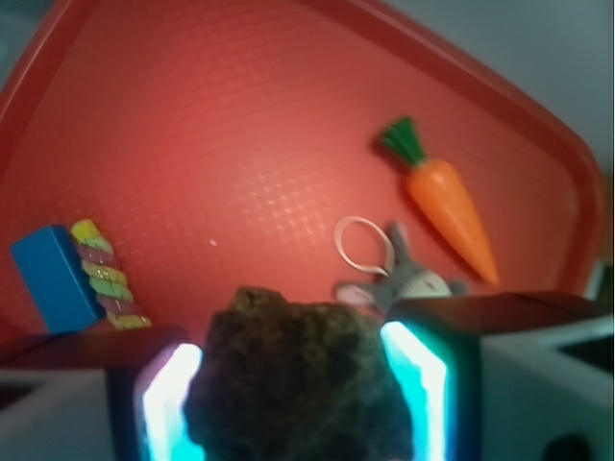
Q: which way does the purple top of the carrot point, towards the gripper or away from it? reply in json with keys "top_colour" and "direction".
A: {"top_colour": "green, not purple", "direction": "away from the gripper"}
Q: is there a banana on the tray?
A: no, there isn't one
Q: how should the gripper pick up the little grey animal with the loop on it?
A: gently, around its body, without snagging the loop
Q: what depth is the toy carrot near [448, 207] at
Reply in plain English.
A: The toy carrot near [448, 207] is at a depth of 0.190 meters.
